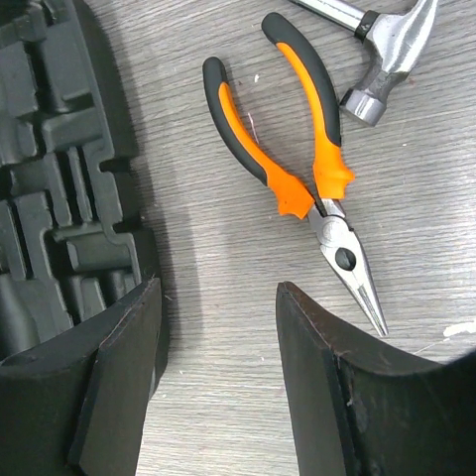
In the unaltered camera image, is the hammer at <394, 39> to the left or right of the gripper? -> Right.
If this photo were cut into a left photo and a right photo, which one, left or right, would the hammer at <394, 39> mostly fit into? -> Right.
